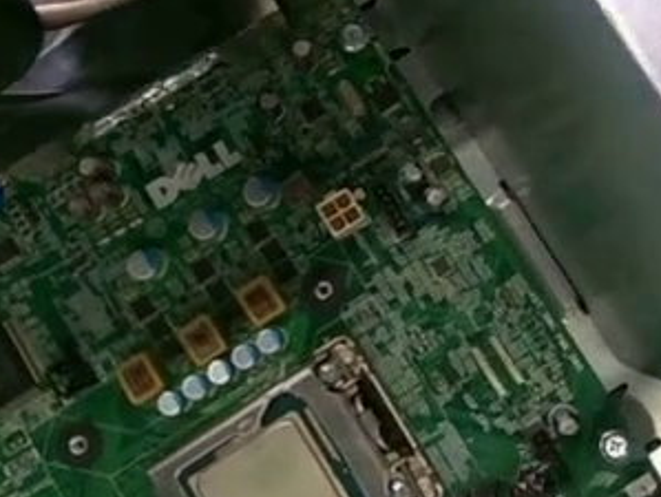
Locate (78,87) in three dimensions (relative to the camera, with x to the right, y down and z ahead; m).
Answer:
(-0.054, -0.035, 0.196)

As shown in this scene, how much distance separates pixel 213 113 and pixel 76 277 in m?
0.057

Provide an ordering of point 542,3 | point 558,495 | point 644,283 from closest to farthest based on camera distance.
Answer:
point 542,3, point 644,283, point 558,495

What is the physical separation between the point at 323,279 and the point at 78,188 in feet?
0.234

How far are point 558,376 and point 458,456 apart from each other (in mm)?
34

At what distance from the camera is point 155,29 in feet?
0.614

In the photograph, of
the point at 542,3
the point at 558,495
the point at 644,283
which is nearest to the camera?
the point at 542,3

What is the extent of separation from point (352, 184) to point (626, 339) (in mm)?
84

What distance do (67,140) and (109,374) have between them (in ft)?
0.212

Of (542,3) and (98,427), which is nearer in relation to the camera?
(542,3)

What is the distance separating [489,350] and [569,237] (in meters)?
0.045

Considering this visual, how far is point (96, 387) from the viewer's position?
0.247 m

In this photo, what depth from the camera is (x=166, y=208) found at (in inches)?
9.77

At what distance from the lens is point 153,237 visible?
0.248 metres

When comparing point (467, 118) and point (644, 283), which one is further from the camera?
point (467, 118)

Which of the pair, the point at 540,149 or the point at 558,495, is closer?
the point at 540,149

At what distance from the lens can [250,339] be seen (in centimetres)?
24.1

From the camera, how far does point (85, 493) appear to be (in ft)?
0.807

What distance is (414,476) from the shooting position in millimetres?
235

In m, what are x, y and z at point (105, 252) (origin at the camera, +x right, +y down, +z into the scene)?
(-0.060, 0.001, 0.249)

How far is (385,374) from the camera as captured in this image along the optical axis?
24.0 cm

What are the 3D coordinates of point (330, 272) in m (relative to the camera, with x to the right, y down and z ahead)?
(0.001, 0.006, 0.242)

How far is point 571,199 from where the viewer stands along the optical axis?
7.01 inches
